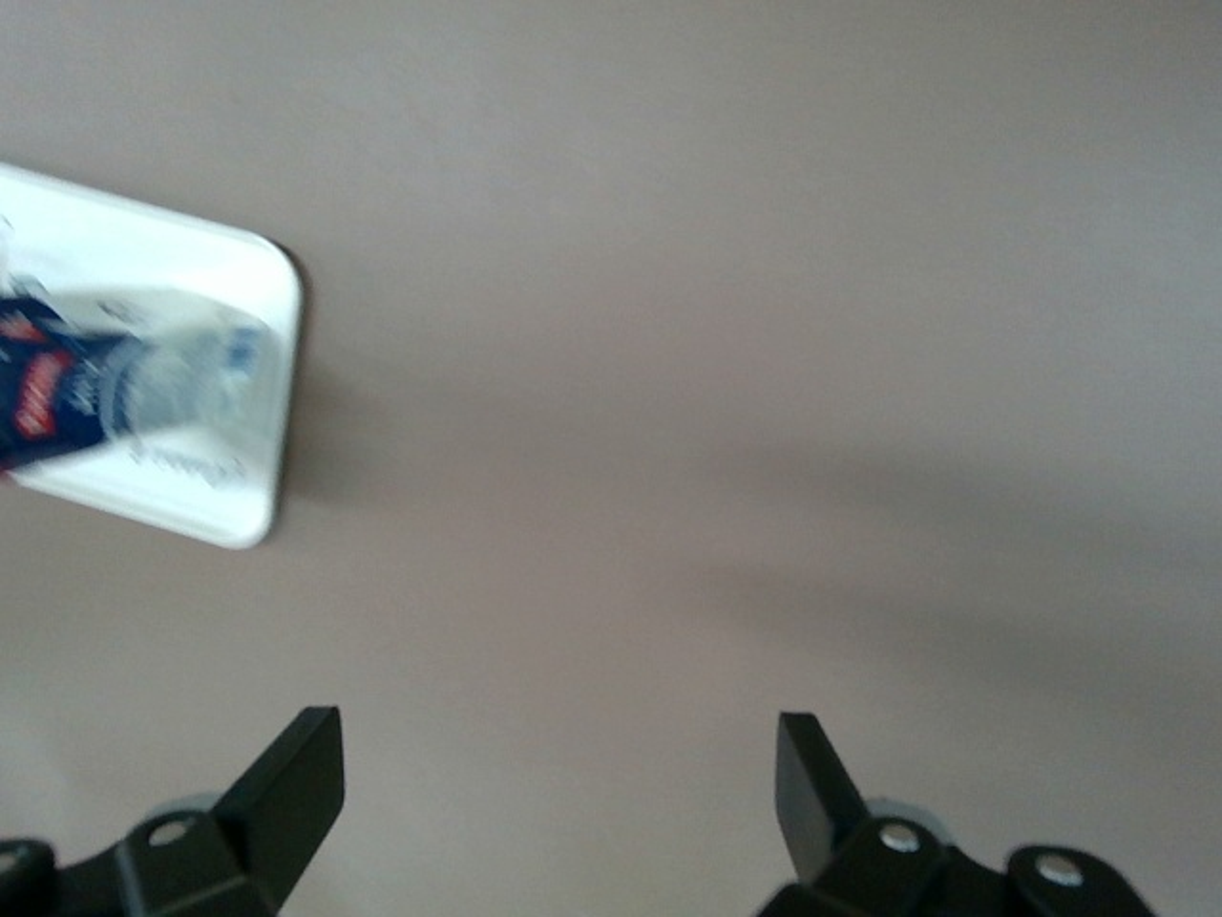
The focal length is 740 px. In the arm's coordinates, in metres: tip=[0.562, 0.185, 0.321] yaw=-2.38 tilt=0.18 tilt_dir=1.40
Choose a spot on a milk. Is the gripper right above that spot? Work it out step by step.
Milk: pixel (113, 390)
Where the gripper would land: (668, 442)
Error right in the image ≈ -0.283 m
Error up in the image ≈ 0.047 m
Image right, in the arm's axes = (cos(yaw), sin(yaw)) = (cos(-2.38), sin(-2.38)) = (-0.724, -0.690)
Image up, in the arm's axes = (-sin(yaw), cos(yaw)) = (0.690, -0.724)
Move = error right × image right + error up × image up = -0.283 × (-0.724, -0.690) + 0.047 × (0.690, -0.724) = (0.237, 0.161) m
Target = tip + move = (0.562, 0.185) + (0.237, 0.161) = (0.799, 0.346) m
Length of the move = √(0.237² + 0.161²) = 0.287 m
Lined up (within 0.02 m)? 0.287 ≥ 0.02, so no
